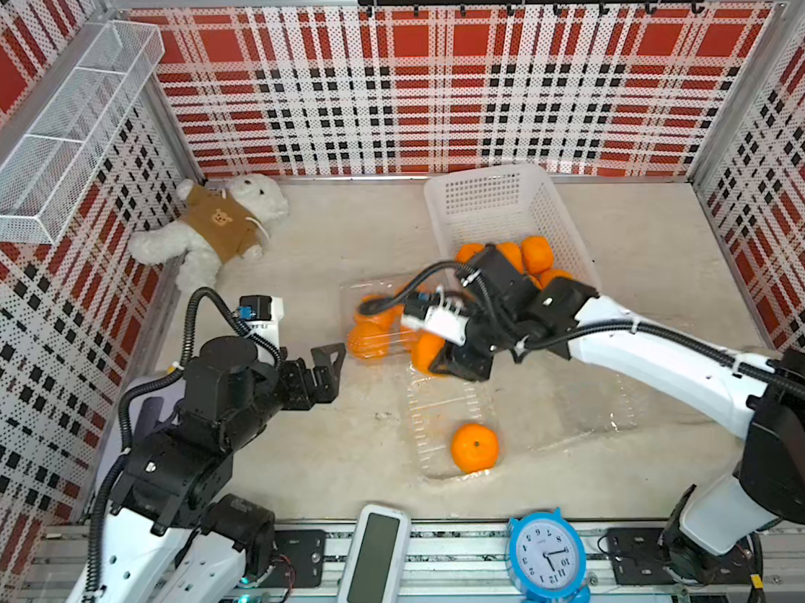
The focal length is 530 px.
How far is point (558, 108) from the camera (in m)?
1.151
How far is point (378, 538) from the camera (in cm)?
72.7
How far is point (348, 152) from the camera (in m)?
1.244
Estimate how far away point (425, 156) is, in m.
1.258
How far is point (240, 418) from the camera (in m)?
0.558
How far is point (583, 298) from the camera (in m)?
0.577
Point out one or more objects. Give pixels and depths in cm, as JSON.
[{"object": "white digital timer", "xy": [378, 550], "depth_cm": 71.9}, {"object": "blue alarm clock", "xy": [546, 553], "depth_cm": 72.7}, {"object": "white teddy bear", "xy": [215, 225], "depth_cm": 105.2}]
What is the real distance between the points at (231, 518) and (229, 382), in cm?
26.2
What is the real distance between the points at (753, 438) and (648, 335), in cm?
11.9
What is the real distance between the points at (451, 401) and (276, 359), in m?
0.380
